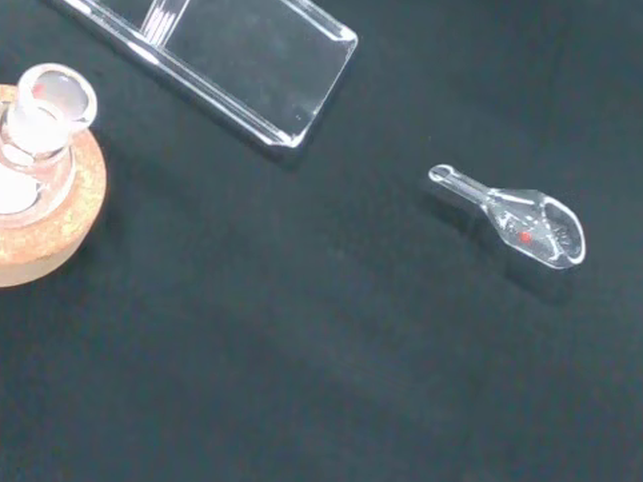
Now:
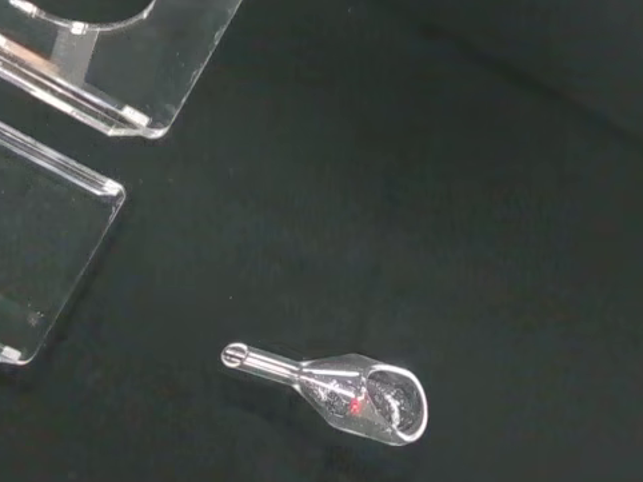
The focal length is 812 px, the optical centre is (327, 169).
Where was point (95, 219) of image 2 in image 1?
[335, 56]
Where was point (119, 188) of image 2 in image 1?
[353, 36]
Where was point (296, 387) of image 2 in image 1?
[483, 208]
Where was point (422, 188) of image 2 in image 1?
[575, 84]
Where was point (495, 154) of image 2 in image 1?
[633, 68]
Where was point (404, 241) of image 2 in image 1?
[561, 121]
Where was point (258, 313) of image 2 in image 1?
[451, 151]
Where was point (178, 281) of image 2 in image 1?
[393, 114]
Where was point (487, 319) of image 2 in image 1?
[626, 194]
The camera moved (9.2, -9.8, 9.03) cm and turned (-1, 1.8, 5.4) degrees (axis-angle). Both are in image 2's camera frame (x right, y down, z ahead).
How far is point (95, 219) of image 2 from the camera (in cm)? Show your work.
Match in image 1: (335, 56)
Lens distortion: small
With the camera's turn undone = (335, 56) rotated by (1, -1.8, -5.4) degrees = (298, 42)
Shift in x = 298 − 95 = 203 px
Pixels from centre = 298 − 327 = -29 px
Depth = (focal length × move right − pixels from centre × move ahead) / shift = (812 × 9.2 − (-29) × 9.03) / 203 = (7470.4 − (-261.87)) / 203 = 7732.27 / 203 = 38.1 cm
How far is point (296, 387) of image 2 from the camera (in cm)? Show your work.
Match in image 1: (483, 208)
Lens distortion: small
With the camera's turn undone = (483, 208) rotated by (1, -1.8, -5.4) degrees = (459, 180)
Shift in y = 180 − 387 = -207 px
Pixels from centre = 180 − 169 = 11 px
Depth = (focal length × move down − pixels from centre × move ahead) / shift = (812 × (-9.8) − 11 × 9.03) / (-207) = (-7957.6 − 99.33) / (-207) = -8056.93 / (-207) = 38.9 cm
